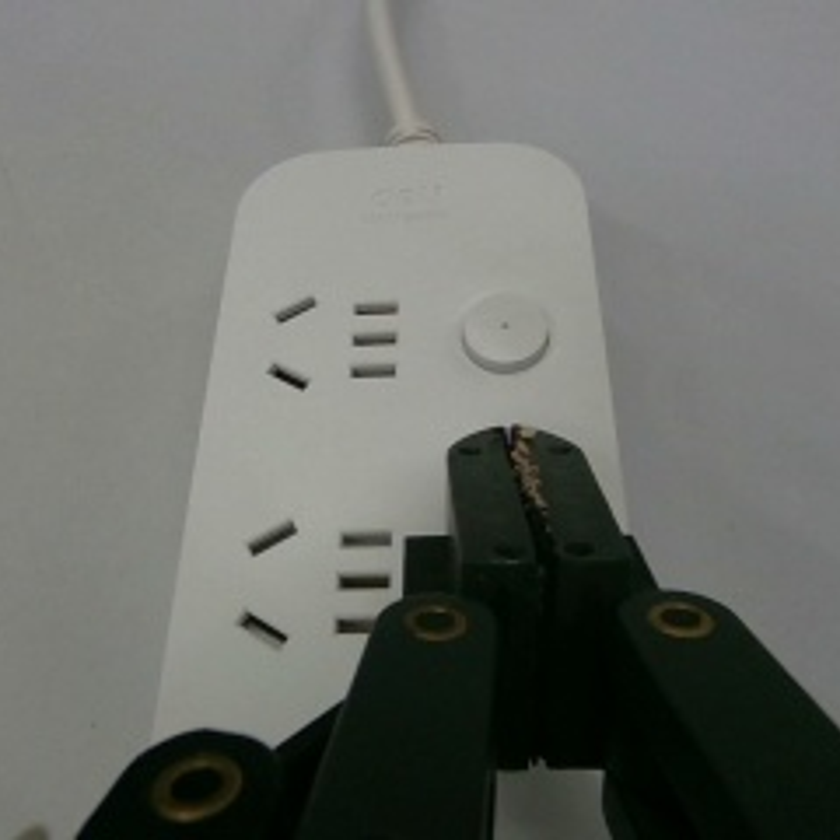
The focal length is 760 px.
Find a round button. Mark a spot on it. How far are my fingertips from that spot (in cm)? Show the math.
Where the fingertips would meet: pixel (500, 463), depth ≈ 11.2 cm
Round button: pixel (502, 330), depth ≈ 12.3 cm
Forward = object depth - fingertip depth = 12.3 - 11.2 = 1.1 cm
Right of the fingertips ≈ 0.1 cm
Down from the fingertips ≈ -2.1 cm
Straight-line distance = sqrt(forward^2 + right^2 + down^2) = sqrt(1.1^2 + 0.1^2 + (-2.1)^2) = 2.4 cm
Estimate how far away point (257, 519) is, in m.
0.11
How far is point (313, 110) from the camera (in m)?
0.20
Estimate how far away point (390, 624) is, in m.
0.07
